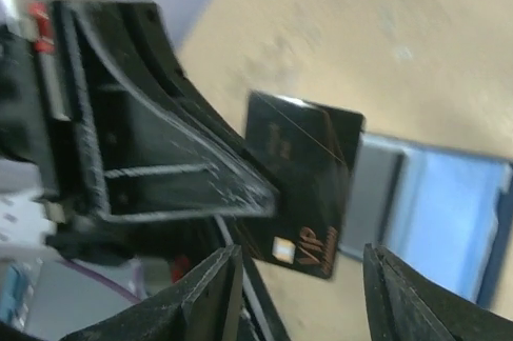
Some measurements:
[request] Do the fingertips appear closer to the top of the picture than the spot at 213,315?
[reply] yes
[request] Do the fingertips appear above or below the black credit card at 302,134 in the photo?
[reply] below
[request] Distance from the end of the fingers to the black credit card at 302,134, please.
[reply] 7.0 centimetres
